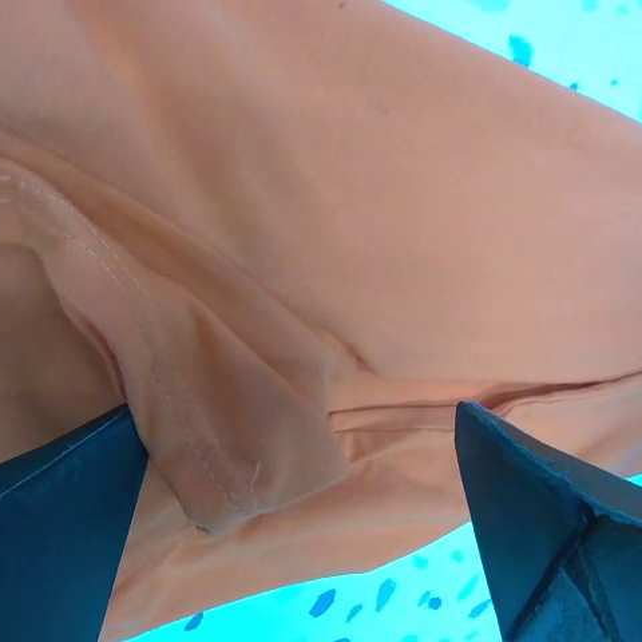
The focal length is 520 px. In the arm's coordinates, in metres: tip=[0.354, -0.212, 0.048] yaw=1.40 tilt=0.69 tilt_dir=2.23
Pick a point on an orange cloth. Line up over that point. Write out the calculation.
Orange cloth: pixel (289, 226)
Going straight down, the gripper lands at: (278, 389)
Offset right in the image ≈ 0.015 m
Offset up in the image ≈ 0.046 m
Image right, in the arm's axes = (cos(yaw), sin(yaw)) = (cos(1.40), sin(1.40)) = (0.170, 0.985)
Image up, in the arm's axes = (-sin(yaw), cos(yaw)) = (-0.985, 0.170)
Move = offset right × image right + offset up × image up = 0.015 × (0.170, 0.985) + 0.046 × (-0.985, 0.170) = (-0.043, 0.023) m
New position = tip + move = (0.354, -0.212) + (-0.043, 0.023) = (0.311, -0.189) m
Length of the move = √((-0.043)² + 0.023²) = 0.049 m
Lined up to begin with (within 0.02 m)? 0.049 ≥ 0.02, so no
